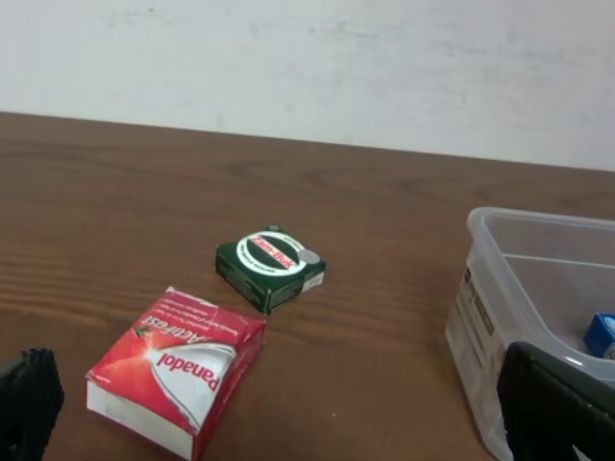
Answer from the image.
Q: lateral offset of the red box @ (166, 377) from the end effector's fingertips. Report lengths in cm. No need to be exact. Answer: 5 left
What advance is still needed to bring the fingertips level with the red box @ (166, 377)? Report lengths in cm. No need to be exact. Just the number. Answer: 11
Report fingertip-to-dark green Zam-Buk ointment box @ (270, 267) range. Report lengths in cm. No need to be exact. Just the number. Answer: 25
